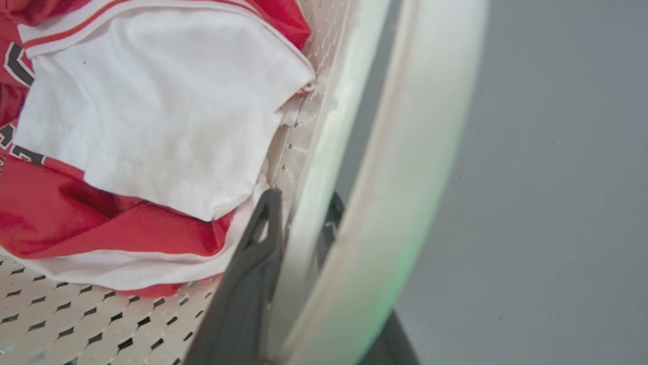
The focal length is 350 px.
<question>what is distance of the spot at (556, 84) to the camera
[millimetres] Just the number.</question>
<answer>396</answer>
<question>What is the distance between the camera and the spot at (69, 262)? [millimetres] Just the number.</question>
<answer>173</answer>
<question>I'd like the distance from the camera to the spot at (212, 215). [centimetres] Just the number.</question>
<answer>18.5</answer>
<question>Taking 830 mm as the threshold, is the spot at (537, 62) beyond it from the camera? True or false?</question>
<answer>false</answer>
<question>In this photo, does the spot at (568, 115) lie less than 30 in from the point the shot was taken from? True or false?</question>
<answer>true</answer>
